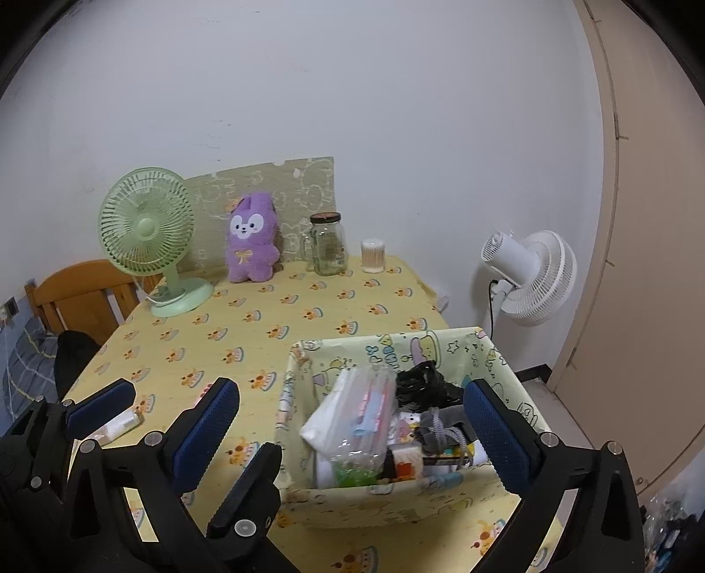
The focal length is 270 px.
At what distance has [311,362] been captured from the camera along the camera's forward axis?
0.855 ft

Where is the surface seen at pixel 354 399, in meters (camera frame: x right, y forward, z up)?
(0.003, 0.214, -0.079)

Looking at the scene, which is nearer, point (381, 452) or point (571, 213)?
point (381, 452)

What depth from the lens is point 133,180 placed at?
339mm

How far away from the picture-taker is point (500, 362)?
8.50 inches

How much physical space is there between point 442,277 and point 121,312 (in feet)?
3.66

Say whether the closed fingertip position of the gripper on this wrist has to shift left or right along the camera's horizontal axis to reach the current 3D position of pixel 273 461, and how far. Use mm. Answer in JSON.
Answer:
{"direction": "left", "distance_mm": 33}

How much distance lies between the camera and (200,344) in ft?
1.38

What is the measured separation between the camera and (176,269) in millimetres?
538

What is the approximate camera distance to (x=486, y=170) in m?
0.66

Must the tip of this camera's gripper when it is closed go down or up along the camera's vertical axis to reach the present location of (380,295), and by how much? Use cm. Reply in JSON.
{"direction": "up", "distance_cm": 5.4}

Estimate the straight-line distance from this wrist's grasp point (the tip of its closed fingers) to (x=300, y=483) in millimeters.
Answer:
103

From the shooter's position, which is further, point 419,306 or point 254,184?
point 254,184

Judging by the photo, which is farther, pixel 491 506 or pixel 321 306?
pixel 321 306

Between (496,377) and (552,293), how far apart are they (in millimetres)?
493

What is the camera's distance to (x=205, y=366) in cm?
36.9

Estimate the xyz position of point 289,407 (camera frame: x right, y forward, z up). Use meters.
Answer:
(-0.046, 0.189, -0.078)

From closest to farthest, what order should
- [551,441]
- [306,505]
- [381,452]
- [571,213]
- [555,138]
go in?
[551,441], [306,505], [381,452], [555,138], [571,213]

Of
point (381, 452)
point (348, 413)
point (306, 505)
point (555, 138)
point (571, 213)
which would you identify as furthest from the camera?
point (571, 213)

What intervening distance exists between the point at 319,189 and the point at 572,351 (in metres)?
1.27

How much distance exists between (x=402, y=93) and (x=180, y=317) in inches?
30.22

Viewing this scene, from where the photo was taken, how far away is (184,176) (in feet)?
1.91

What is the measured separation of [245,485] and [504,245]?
27.78 inches

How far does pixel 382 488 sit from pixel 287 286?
20.39 inches

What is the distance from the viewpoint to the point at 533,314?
59.0 centimetres

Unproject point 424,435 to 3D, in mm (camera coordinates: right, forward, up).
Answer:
(60, 198, -107)

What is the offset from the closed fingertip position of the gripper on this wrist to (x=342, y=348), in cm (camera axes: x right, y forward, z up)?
(-0.9, 12.7, -0.6)
